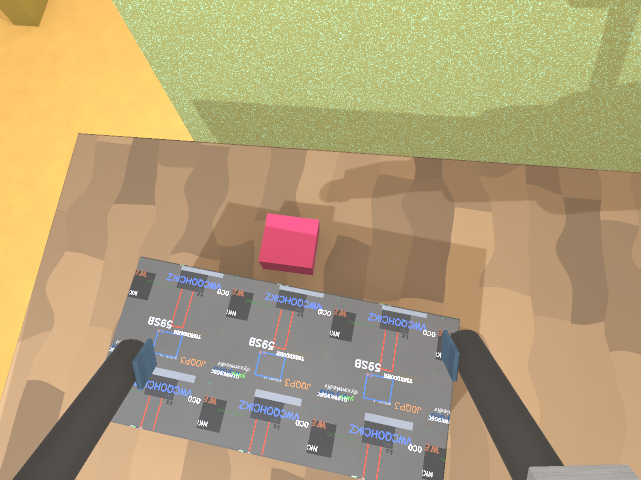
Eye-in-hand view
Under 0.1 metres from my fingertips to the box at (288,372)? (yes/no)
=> Yes
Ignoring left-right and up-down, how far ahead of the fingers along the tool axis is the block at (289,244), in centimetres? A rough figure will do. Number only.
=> 15
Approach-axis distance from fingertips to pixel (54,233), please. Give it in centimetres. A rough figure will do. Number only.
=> 18
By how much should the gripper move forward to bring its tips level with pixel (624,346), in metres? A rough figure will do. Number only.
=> 0.12
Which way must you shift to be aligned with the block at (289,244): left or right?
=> left
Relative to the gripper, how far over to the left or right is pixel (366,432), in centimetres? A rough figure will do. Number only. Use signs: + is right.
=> 3
